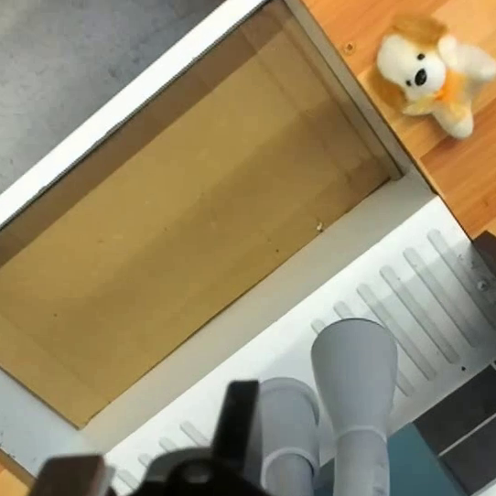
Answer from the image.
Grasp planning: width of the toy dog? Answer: The width across the toy dog works out to 0.06m.
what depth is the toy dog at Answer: The photo places the toy dog at a depth of 0.34m.
